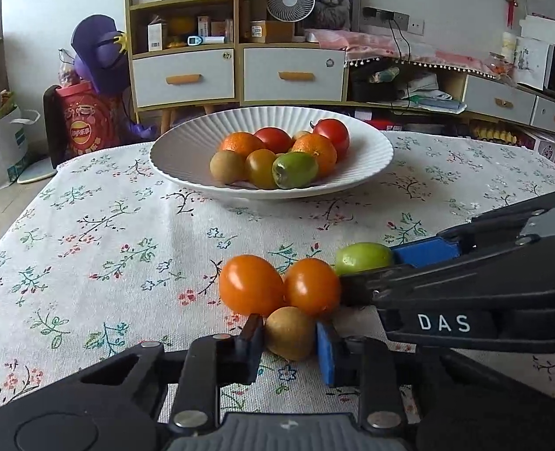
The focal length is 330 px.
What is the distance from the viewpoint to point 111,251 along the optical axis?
21.4cm

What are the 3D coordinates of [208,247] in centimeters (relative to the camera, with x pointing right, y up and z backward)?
(-4.7, -1.5, -22.0)

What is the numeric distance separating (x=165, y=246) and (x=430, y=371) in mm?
189

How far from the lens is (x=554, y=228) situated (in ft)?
0.314

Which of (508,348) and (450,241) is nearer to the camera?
(508,348)

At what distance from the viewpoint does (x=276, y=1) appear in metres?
1.010

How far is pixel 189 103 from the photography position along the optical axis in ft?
3.543

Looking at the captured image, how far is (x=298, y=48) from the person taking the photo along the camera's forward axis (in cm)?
100.8

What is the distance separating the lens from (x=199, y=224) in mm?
239

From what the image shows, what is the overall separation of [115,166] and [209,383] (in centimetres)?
33.2

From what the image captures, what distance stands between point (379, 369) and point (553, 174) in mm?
496

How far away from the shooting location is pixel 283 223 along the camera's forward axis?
23.8cm

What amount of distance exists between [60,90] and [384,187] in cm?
126.2

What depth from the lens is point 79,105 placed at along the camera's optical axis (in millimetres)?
1026

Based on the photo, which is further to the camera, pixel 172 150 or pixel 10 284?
pixel 172 150

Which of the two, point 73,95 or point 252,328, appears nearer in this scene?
point 252,328

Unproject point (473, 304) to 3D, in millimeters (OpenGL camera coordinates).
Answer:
(52, -20, -74)

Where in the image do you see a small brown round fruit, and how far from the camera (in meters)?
(290,333), 0.134 meters
